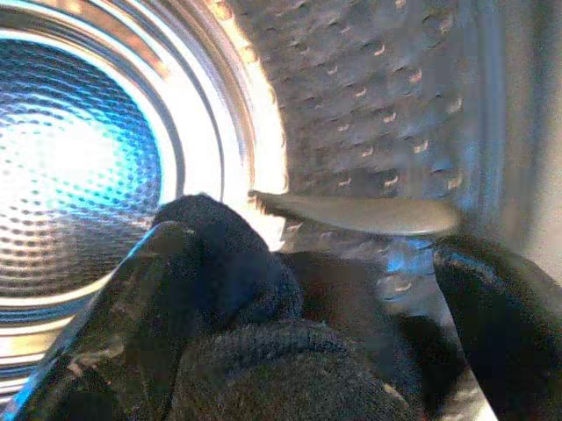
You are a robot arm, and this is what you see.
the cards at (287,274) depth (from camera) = No cards visible
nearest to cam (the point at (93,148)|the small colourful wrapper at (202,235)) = Small colourful wrapper not found
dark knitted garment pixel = (262,352)
